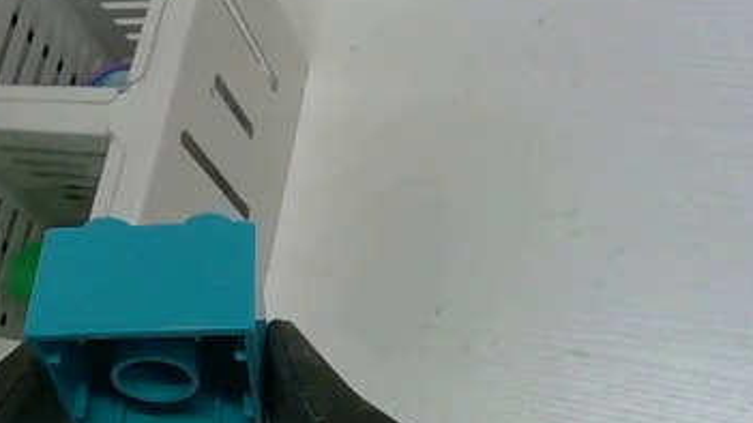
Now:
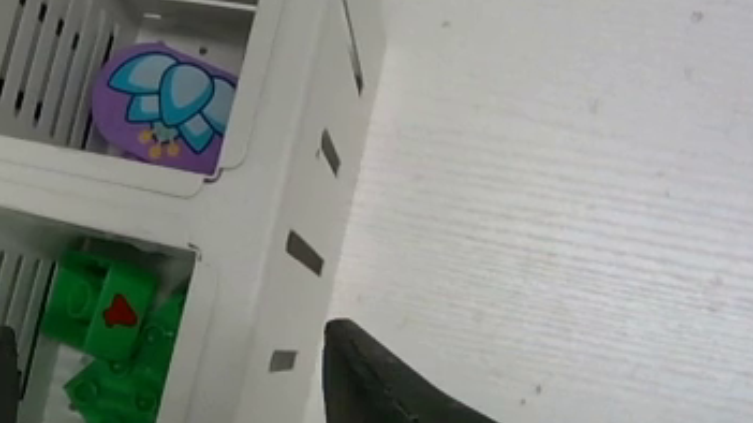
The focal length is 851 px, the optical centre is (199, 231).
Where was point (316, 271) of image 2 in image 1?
[238, 208]
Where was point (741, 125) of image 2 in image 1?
[581, 93]
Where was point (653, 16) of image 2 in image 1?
[508, 24]
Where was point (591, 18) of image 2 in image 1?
[461, 31]
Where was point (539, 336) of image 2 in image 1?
[436, 269]
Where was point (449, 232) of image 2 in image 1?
[361, 199]
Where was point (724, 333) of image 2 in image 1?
[583, 250]
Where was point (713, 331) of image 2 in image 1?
[574, 249]
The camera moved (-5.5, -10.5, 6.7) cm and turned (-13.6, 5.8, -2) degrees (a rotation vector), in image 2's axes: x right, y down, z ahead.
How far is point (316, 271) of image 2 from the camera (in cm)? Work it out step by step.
Same point in image 1: (238, 208)
Lens distortion: small
Corrected for the turn = (238, 208) rotated by (13.6, -5.8, 2) degrees = (156, 0)
Parallax in y = 0 - 271 = -271 px
Pixels from centre = 0 - 231 = -231 px
Depth = (focal length * move down - pixels from centre * move ahead) / parallax = (851 * (-10.5) - (-231) * 6.7) / (-271) = (-8935.5 - (-1547.7)) / (-271) = -7387.8 / (-271) = 27.3 cm
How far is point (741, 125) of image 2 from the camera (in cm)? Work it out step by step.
Same point in image 1: (581, 93)
Lens distortion: small
Corrected for the turn = (581, 93) rotated by (13.6, -5.8, 2) degrees = (511, -104)
Parallax in x = 511 - 741 = -230 px
Pixels from centre = 511 - 199 = 312 px
Depth = (focal length * move right - pixels from centre * move ahead) / parallax = (851 * (-5.5) - 312 * 6.7) / (-230) = (-4680.5 - 2090.4) / (-230) = -6770.9 / (-230) = 29.4 cm
